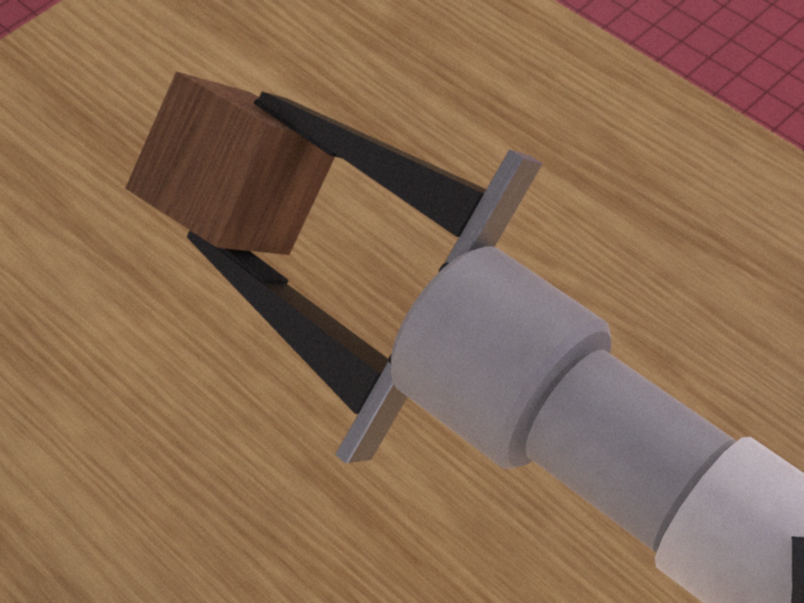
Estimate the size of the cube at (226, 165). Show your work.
Real size ≈ 6.6 cm
Endpoints: (150, 130), (312, 206)
Size in pixels = √((312 − 150)² + (206 − 130)²) = 179 px
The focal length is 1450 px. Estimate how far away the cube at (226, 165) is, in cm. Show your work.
Depth = focal length × real size ÷ size in pixels = 1450 × 6.6 ÷ 179 = 53.5 cm
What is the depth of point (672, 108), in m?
0.67
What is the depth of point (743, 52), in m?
1.81
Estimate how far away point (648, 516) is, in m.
0.43
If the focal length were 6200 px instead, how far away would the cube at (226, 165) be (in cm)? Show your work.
Depth = focal length × real size ÷ size in pixels = 6200 × 6.6 ÷ 179 = 228.6 cm
